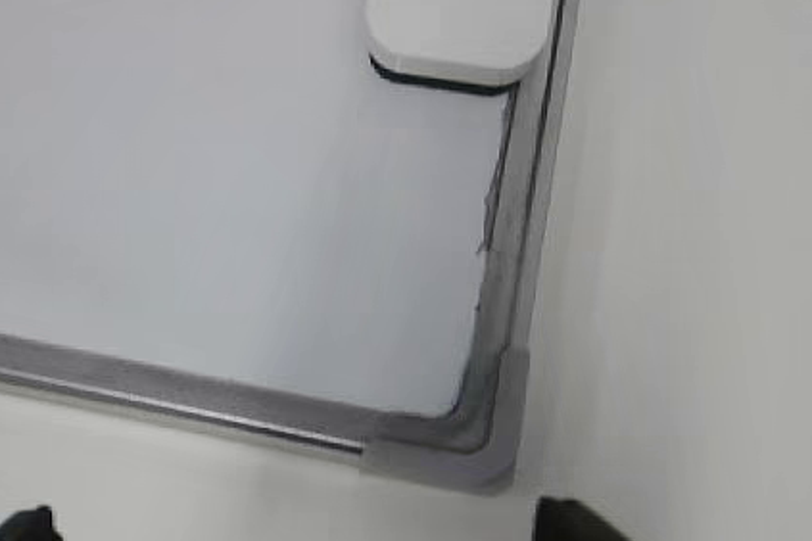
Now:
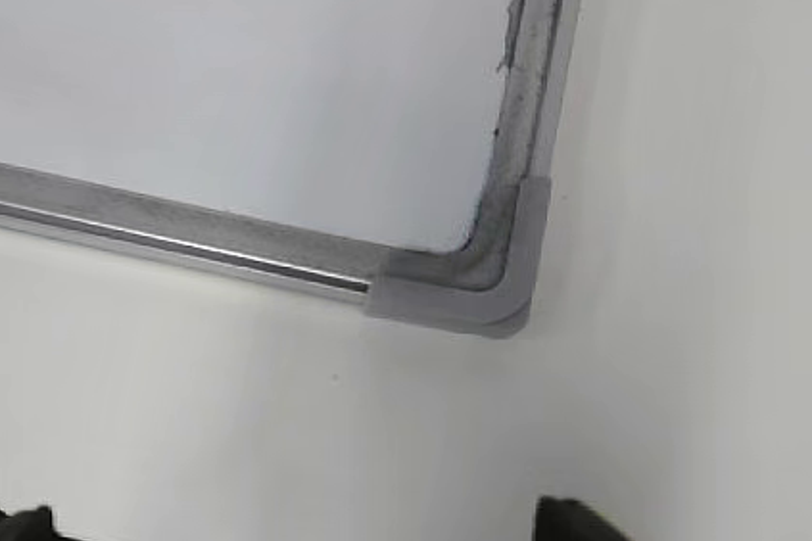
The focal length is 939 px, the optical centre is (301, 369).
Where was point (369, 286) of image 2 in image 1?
[364, 449]
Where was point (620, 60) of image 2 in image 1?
[589, 239]
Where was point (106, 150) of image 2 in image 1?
[120, 325]
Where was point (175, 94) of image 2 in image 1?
[184, 274]
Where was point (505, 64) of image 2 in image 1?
[484, 248]
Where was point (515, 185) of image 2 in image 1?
[497, 356]
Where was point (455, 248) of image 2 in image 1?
[444, 413]
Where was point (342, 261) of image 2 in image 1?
[339, 426]
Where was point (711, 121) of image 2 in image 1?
[674, 294]
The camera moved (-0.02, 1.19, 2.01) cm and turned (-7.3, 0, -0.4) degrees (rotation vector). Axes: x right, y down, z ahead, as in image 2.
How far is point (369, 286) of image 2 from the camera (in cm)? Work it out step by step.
Same point in image 1: (364, 449)
Lens distortion: small
Corrected for the turn = (364, 449) rotated by (7.3, 0, 0.4) degrees = (364, 330)
Disparity in y = 330 - 286 = 44 px
Pixels from centre = 330 - 369 = -39 px
Depth = (focal length × move down - pixels from centre × move ahead) / disparity = (939 × 1.19 - (-39) × 2.01) / 44 = (1117.41 - (-78.39)) / 44 = 1195.8 / 44 = 27.2 cm
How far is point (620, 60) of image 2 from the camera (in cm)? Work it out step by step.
Same point in image 1: (589, 239)
Lens distortion: small
Corrected for the turn = (589, 239) rotated by (7.3, 0, 0.4) degrees = (598, 116)
Disparity in y = 116 - 60 = 56 px
Pixels from centre = 116 - 369 = -253 px
Depth = (focal length × move down - pixels from centre × move ahead) / disparity = (939 × 1.19 - (-253) × 2.01) / 56 = (1117.41 - (-508.53)) / 56 = 1625.94 / 56 = 29.0 cm
